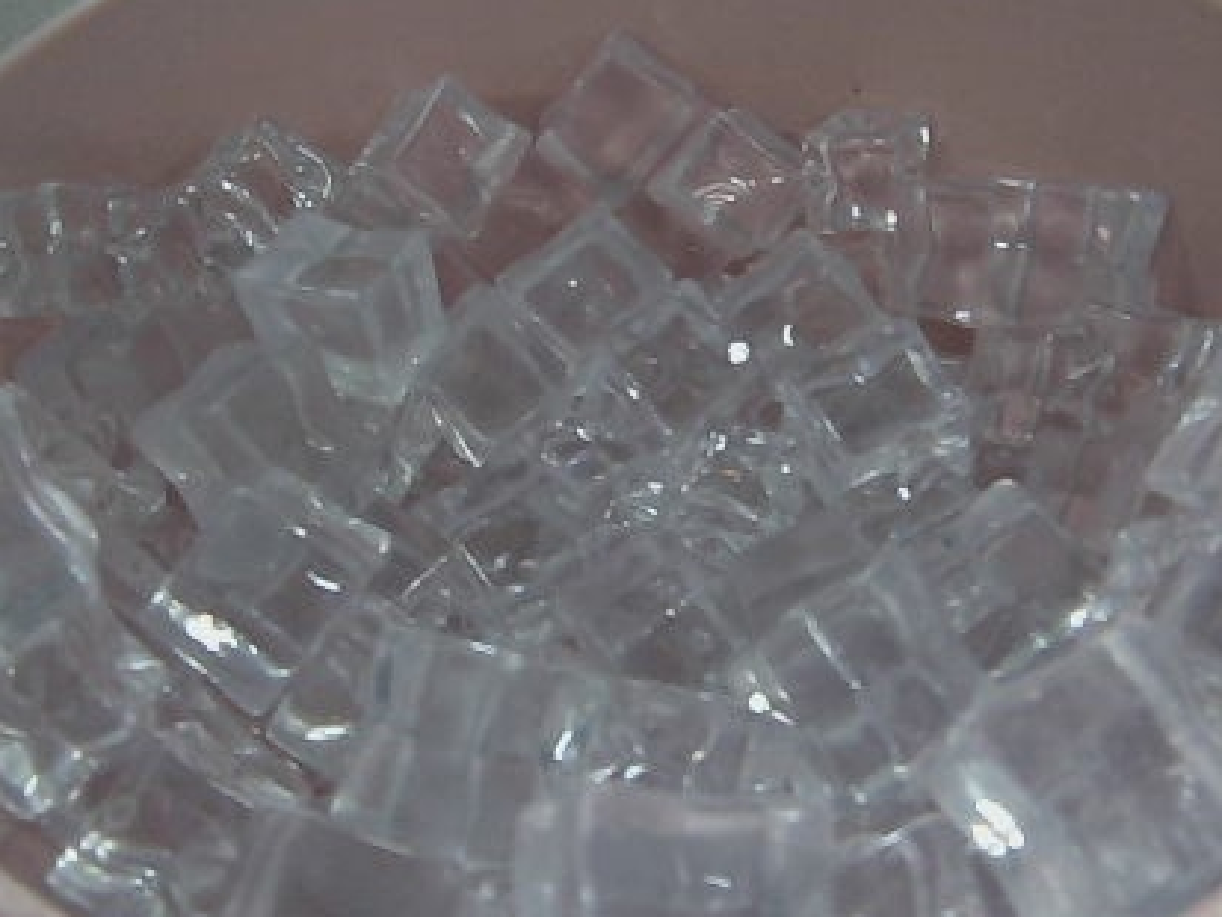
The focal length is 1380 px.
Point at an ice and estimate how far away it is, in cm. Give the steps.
Pixel: (1087, 779)
Opposite edges: (990, 863), (1203, 723)
Apparent span = √((1203 − 990)² + (863 − 723)²) = 255 px
Real span ≈ 2.4 cm
Depth = focal length × real span / apparent span = 1380 × 2.4 / 255 = 13.0 cm
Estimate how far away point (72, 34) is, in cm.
20.9
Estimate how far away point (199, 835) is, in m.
0.139
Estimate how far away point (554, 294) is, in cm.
22.4
